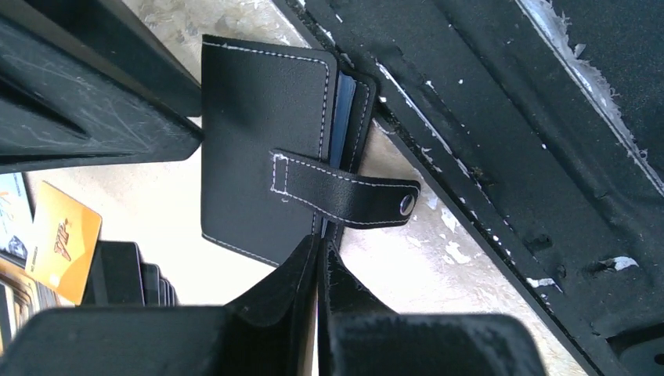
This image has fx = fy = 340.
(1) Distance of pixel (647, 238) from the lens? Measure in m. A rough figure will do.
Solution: 0.13m
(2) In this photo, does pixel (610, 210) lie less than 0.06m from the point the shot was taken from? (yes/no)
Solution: No
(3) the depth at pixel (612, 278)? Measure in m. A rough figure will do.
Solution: 0.14m
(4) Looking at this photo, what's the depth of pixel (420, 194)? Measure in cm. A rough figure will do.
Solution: 16cm
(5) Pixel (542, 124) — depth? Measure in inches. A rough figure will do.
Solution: 5in
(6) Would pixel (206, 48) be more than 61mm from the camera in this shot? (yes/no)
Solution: Yes
